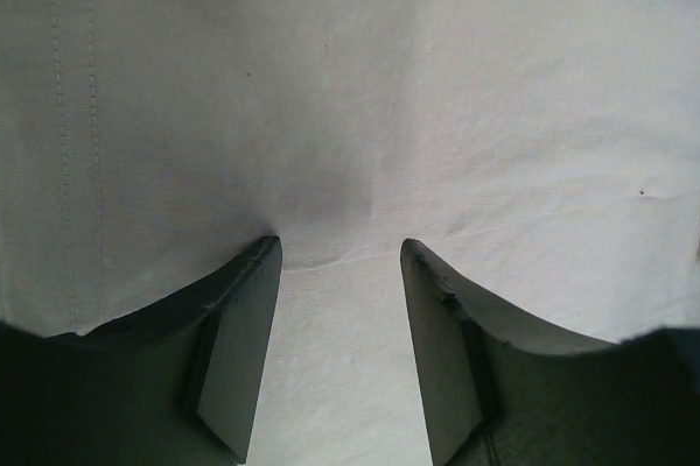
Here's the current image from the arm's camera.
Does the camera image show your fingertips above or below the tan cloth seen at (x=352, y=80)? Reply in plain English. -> In the camera image, the fingertips are below the tan cloth seen at (x=352, y=80).
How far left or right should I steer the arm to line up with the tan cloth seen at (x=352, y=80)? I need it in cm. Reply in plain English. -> The arm's lateral step to align the jaws with the tan cloth seen at (x=352, y=80) is 0.5 cm to the right.
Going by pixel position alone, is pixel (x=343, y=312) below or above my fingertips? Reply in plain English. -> In the 2D image, pixel (x=343, y=312) is below the fingertips.
